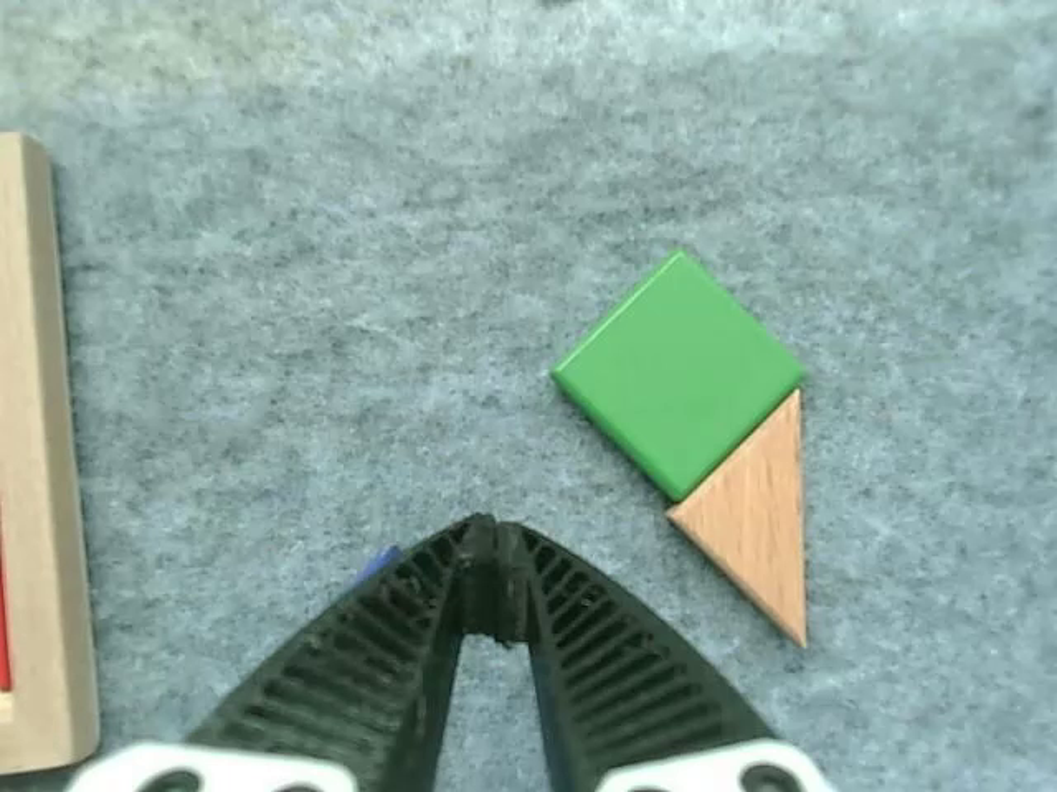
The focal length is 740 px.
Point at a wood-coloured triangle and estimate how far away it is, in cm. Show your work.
Pixel: (758, 518)
Edge pixels: (673, 521), (803, 518)
Apparent span = √((803 − 673)² + (521 − 518)²) = 130 px
Physical span ≈ 2.4 cm
Distance from the camera = focal length × physical span / apparent span = 740 × 2.4 / 130 = 13.7 cm
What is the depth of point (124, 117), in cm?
15.3
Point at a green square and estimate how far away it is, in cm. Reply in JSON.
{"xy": [679, 372], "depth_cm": 14.0}
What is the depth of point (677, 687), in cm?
8.8
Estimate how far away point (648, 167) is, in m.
0.15
